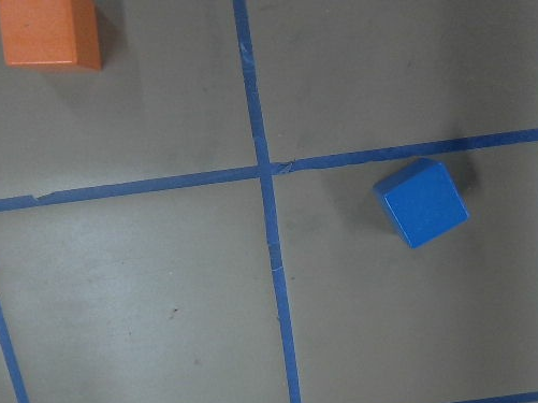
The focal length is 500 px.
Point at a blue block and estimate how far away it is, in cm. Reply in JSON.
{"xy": [420, 199], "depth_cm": 36.4}
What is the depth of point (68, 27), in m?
0.332
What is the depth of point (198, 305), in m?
0.435
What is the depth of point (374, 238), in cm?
42.4
